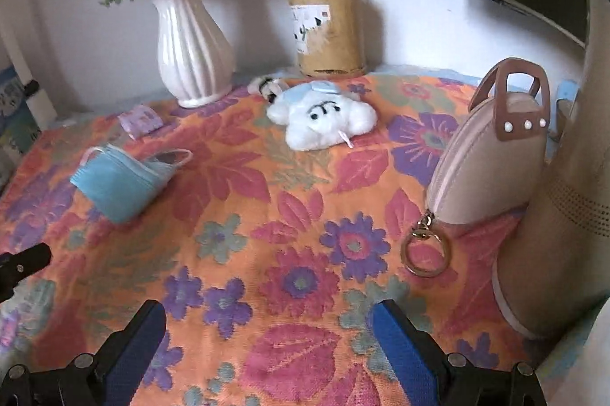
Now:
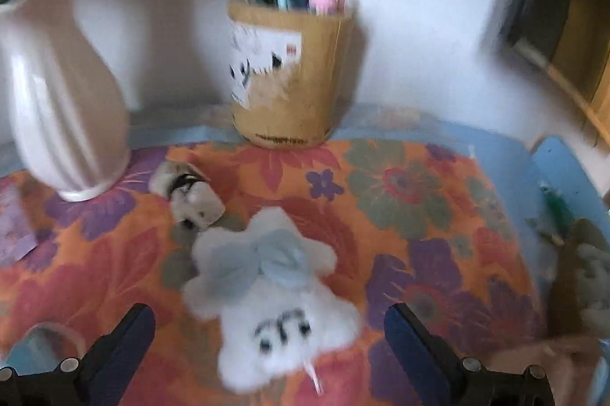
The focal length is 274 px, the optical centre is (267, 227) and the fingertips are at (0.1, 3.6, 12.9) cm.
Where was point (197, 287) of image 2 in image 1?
[275, 103]
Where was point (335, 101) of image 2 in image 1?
[362, 51]
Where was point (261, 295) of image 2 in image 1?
[312, 97]
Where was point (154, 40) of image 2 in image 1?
[245, 26]
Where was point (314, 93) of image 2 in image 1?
[345, 39]
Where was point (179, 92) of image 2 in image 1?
[263, 59]
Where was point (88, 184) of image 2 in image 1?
[206, 93]
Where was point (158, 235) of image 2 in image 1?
[253, 110]
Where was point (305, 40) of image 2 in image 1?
[331, 7]
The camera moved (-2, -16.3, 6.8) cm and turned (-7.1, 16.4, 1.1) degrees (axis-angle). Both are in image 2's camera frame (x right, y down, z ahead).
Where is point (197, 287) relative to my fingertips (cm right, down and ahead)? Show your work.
Match in image 1: (275, 103)
Lens distortion: too large to triangulate
Depth by eye ≈ 13.5 cm
Right of the camera ≈ -3.6 cm
Down from the camera ≈ 3.1 cm
Offset = (right, down, depth) − fingertips = (-3.6, 3.1, 13.5) − (0.1, 3.6, 12.9) = (-3.7, -0.5, 0.6) cm
Between the fingers? maybe
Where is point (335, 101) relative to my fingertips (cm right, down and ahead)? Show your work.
Match in image 1: (362, 51)
Lens distortion: too large to triangulate
Depth by eye ≈ 20.5 cm
Right of the camera ≈ 5.6 cm
Down from the camera ≈ -10.5 cm
Offset = (right, down, depth) − fingertips = (5.6, -10.5, 20.5) − (0.1, 3.6, 12.9) = (5.5, -14.1, 7.6) cm
Between the fingers? no
